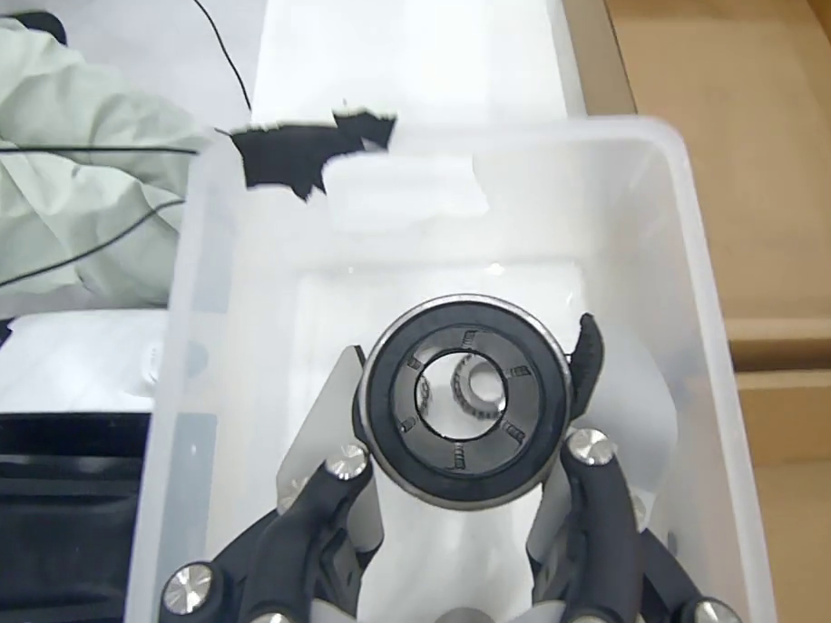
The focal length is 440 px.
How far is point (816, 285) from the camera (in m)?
0.240
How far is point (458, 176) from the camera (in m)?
0.189
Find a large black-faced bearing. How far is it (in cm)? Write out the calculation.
Position in the image: (490, 469)
Endpoints: (429, 501), (499, 299)
Size in the image = sqrt((499 - 429)**2 + (501 - 299)**2) = 214 px
Physical size ~ 5.2 cm
Distance = focal length * physical size / size in the image = 440 * 5.2 / 214 = 10.7 cm
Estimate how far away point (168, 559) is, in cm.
13.8
